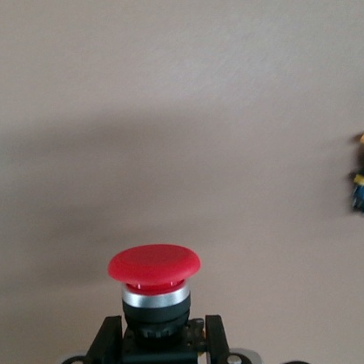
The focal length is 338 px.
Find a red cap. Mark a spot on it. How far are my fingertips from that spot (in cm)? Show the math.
Where the fingertips would meet: pixel (162, 333), depth ≈ 16.4 cm
Red cap: pixel (154, 265), depth ≈ 13.7 cm
Ahead = object depth - fingertip depth = 13.7 - 16.4 = -2.7 cm
Right of the fingertips ≈ -0.1 cm
Down from the fingertips ≈ -3.8 cm
Straight-line distance = √(ahead² + right² + down²) = √((-2.7)² + (-0.1)² + (-3.8)²) = 4.7 cm
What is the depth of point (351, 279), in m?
0.36
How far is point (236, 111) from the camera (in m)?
0.30
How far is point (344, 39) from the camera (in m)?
0.29
